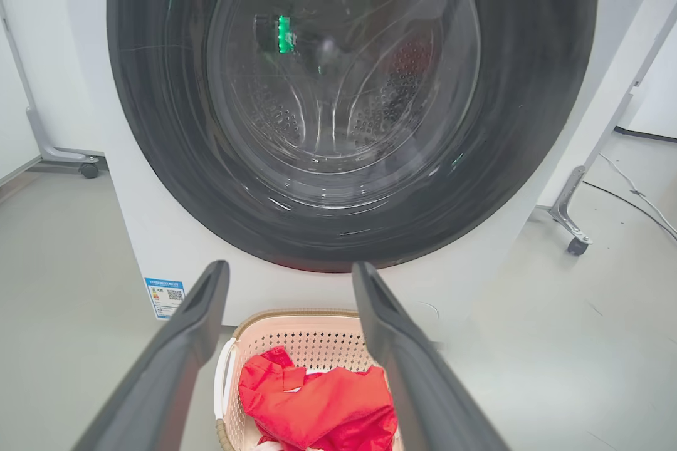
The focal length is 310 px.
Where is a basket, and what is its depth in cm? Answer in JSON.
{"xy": [320, 334], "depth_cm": 48.5}
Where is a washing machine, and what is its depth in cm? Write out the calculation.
Location: (325, 132)
Endpoints: (110, 168), (553, 168)
Apparent size = 553 - 110 = 443 px
Actual size ~ 56.1 cm
Depth = focal length * actual size / apparent size = 310 * 56.1 / 443 = 39.3 cm
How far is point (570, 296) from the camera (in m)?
0.75
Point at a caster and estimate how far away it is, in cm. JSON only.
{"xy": [576, 248], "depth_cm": 90.6}
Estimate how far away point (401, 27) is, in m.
0.32
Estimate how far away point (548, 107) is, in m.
0.29
